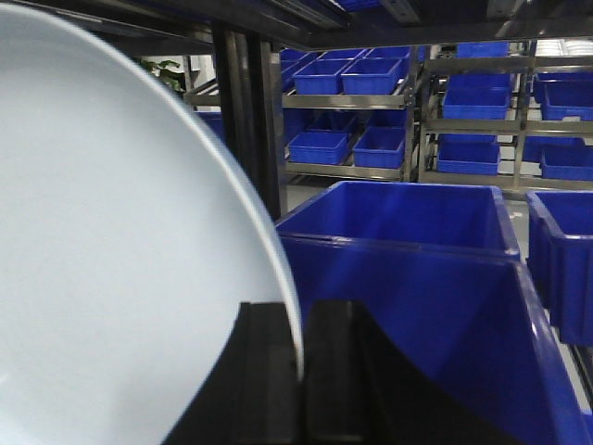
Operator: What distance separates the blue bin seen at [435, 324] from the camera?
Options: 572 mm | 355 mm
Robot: 572 mm
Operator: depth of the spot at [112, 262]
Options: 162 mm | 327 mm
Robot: 162 mm
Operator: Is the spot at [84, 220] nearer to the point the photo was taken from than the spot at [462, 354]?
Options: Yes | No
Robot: Yes
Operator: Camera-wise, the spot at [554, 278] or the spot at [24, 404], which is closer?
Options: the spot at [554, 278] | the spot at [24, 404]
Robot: the spot at [24, 404]
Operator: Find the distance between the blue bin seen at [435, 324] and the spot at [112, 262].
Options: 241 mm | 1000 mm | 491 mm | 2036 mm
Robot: 491 mm
